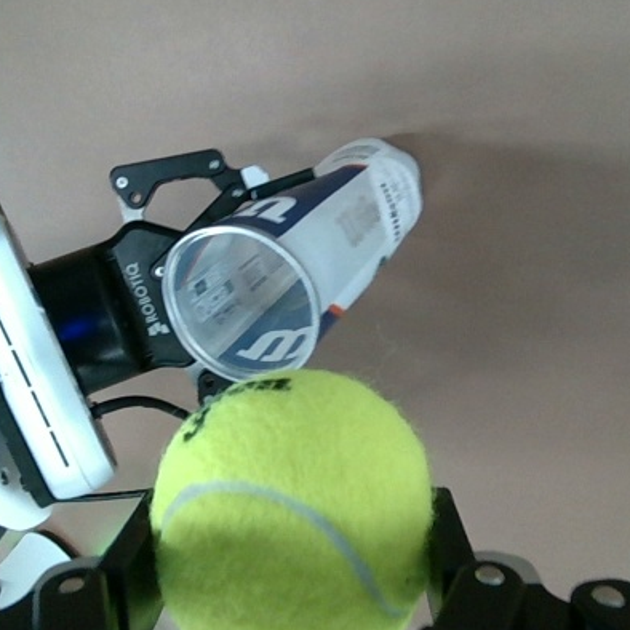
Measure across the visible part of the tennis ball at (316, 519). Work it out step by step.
Physical size: about 6.2 cm
Edge pixels: (151, 519), (432, 519)
Apparent size = 432 - 151 = 281 px
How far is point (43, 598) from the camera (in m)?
0.108
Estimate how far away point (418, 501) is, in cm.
13.7
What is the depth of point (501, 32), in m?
0.378
